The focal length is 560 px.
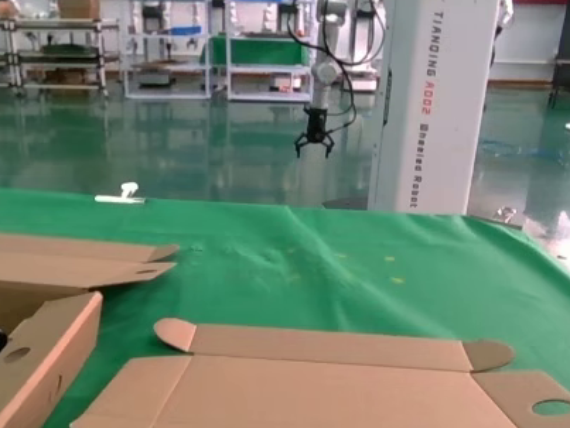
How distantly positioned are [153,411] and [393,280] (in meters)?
0.36

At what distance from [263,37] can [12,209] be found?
438.1cm

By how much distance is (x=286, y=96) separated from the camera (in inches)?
199.14

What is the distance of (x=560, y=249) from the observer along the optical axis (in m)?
2.55

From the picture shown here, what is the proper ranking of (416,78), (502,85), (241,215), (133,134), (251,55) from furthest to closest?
(502,85), (251,55), (133,134), (416,78), (241,215)

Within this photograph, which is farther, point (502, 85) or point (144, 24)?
point (502, 85)

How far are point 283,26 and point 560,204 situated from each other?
2.99 meters

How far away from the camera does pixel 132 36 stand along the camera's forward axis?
5.51 m

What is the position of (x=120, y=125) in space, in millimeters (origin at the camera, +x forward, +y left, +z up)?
(4480, 1343, 727)

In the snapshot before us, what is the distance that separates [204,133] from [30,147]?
128.9 cm

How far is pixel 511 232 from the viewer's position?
81.8cm

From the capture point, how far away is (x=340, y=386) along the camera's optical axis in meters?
0.42

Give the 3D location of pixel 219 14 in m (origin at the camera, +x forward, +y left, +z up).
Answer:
(5.288, 0.623, 1.888)

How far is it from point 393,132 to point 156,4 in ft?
14.91

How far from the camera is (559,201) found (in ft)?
10.52

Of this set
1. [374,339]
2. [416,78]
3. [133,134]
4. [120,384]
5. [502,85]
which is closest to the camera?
[120,384]

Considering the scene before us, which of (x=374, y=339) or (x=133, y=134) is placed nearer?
(x=374, y=339)

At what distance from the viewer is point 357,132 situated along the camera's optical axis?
14.839ft

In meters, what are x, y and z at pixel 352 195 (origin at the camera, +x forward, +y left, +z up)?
(3.131, -0.373, 0.100)

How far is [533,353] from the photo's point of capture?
1.687 ft

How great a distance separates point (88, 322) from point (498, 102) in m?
5.84

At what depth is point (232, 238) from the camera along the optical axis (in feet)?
2.36

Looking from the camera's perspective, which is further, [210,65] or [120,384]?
[210,65]
